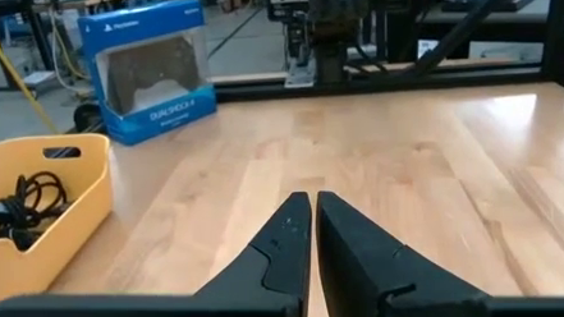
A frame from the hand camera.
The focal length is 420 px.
Identify the one closer to the camera: pixel (87, 95) or pixel (77, 226). Answer in JSON.
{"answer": "pixel (77, 226)"}
How far does the camera sit from pixel (493, 63), in inches? Answer in JSON.
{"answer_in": 28.7}
How far does pixel (549, 242) lie from the point of view of this shot, in inches? Answer in JSON.
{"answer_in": 13.4}
Pixel (60, 8) is how far from the camera, in inches? Answer in JSON.
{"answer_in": 154.5}
Hey, which is nearer the camera, pixel (486, 275) or pixel (37, 123)? Answer in JSON.
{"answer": "pixel (486, 275)"}
